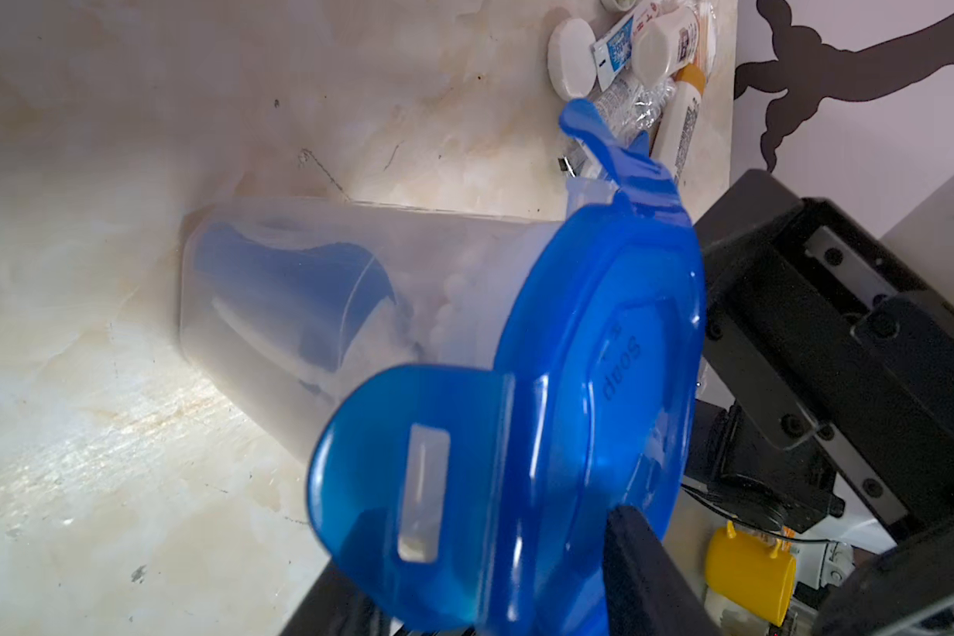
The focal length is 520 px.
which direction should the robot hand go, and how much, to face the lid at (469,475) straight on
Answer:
I'd say 3 millimeters left and 31 millimeters up.
